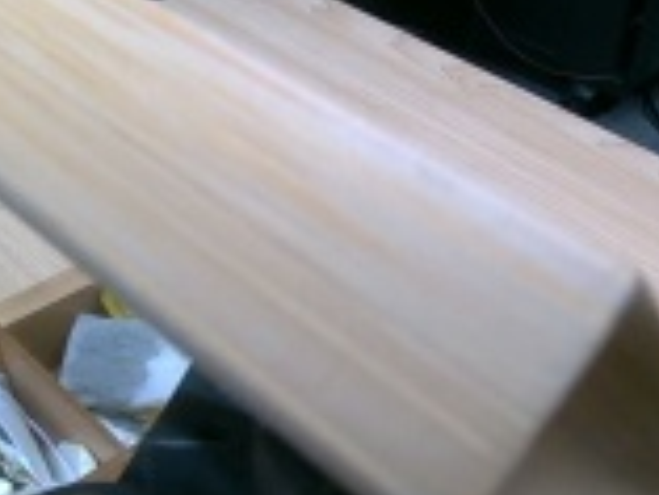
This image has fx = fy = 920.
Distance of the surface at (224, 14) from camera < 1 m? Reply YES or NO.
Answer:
YES
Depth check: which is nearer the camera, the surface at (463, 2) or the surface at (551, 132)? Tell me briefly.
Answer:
The surface at (551, 132).
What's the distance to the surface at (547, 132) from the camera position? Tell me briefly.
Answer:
Roughly 0.541 m.
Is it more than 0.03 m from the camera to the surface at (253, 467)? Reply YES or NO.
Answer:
YES
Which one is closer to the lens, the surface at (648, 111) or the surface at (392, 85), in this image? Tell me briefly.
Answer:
the surface at (392, 85)
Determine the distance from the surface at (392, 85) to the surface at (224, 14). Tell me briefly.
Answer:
Straight line: 0.147 m.
